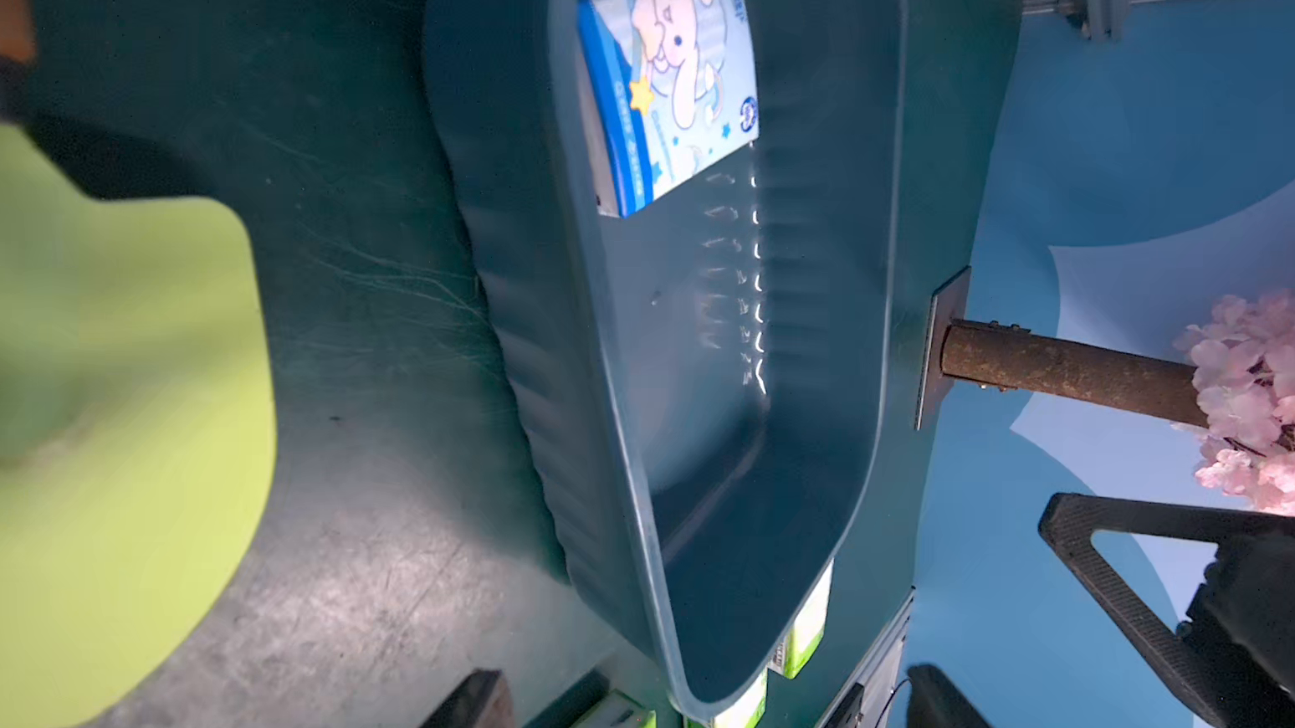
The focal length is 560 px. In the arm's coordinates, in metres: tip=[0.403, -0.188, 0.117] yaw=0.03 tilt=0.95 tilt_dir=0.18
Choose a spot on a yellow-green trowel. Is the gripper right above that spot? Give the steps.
Yellow-green trowel: at (94, 358)
Spot straight below the gripper: (397, 468)
Gap right in the image ≈ -0.048 m
Gap up in the image ≈ 0.047 m
Image right, in the arm's axes = (cos(yaw), sin(yaw)) = (cos(0.03), sin(0.03)) = (1.000, 0.030)
Image up, in the arm's axes = (-sin(yaw), cos(yaw)) = (-0.030, 1.000)
Move = gap right · image right + gap up · image up = -0.048 · (1.000, 0.030) + 0.047 · (-0.030, 1.000) = (-0.049, 0.046) m
New position = tip + move = (0.403, -0.188) + (-0.049, 0.046) = (0.354, -0.142) m
Length of the move = √((-0.049)² + 0.046²) = 0.067 m
Lined up (within 0.02 m)? 0.067 ≥ 0.02, so no
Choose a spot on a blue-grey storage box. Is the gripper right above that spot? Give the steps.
Blue-grey storage box: at (690, 326)
Spot straight below the gripper: (397, 468)
Gap right in the image ≈ 0.119 m
Gap up in the image ≈ 0.008 m
Image right, in the arm's axes = (cos(yaw), sin(yaw)) = (cos(0.03), sin(0.03)) = (1.000, 0.030)
Image up, in the arm's axes = (-sin(yaw), cos(yaw)) = (-0.030, 1.000)
Move = gap right · image right + gap up · image up = 0.119 · (1.000, 0.030) + 0.008 · (-0.030, 1.000) = (0.119, 0.012) m
New position = tip + move = (0.403, -0.188) + (0.119, 0.012) = (0.522, -0.176) m
Length of the move = √(0.119² + 0.012²) = 0.120 m
Lined up (within 0.02 m)? 0.120 ≥ 0.02, so no
